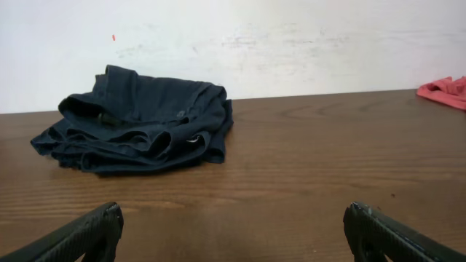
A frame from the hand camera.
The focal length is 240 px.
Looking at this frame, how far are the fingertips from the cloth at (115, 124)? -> 364 millimeters
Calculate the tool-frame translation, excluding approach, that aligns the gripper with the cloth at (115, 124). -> left 201 millimeters, then down 92 millimeters
